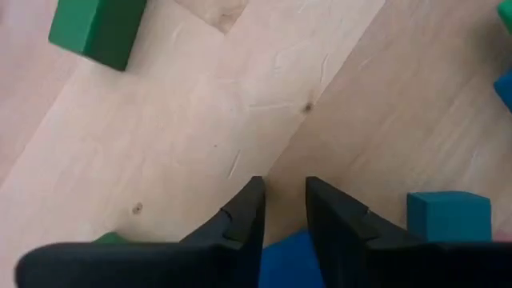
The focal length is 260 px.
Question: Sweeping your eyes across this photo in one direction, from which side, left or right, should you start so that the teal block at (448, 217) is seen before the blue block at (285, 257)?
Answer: right

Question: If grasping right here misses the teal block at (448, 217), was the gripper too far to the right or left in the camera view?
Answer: left

